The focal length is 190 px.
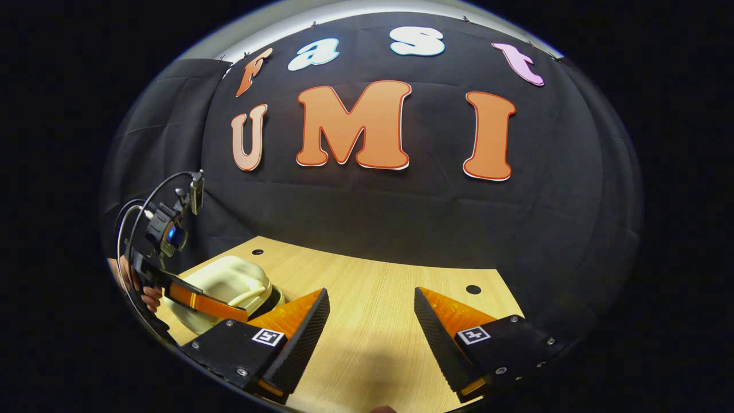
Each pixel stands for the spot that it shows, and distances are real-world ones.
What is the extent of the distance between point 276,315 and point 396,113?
1.736 ft

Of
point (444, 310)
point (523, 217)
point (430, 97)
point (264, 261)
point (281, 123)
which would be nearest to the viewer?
point (444, 310)

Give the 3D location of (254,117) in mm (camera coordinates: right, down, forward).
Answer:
(-462, -427, 529)

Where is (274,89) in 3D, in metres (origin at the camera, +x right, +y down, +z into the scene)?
(-0.377, -0.541, 0.485)

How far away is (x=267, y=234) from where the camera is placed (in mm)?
736

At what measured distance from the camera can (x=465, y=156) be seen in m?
0.44

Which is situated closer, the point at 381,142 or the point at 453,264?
the point at 381,142

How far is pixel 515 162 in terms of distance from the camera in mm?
408

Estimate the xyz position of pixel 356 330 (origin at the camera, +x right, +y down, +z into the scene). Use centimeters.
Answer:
(-3.6, 32.3, 35.7)

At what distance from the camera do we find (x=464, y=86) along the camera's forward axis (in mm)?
359

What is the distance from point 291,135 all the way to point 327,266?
53.5 cm

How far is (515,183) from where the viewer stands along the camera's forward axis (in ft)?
1.42

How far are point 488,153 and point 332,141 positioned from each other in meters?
0.46

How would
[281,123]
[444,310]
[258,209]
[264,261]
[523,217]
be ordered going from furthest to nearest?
1. [258,209]
2. [264,261]
3. [281,123]
4. [523,217]
5. [444,310]

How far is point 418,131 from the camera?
1.459 ft

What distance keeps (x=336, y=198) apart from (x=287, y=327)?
0.52 meters

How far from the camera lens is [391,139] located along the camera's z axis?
1.522ft

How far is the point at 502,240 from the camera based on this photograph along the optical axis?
516mm

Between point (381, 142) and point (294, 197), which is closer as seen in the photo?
point (381, 142)

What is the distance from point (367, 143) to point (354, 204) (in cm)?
21.9

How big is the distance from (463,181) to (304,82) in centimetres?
64.4

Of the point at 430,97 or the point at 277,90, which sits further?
the point at 277,90

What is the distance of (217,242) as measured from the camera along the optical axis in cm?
76.1
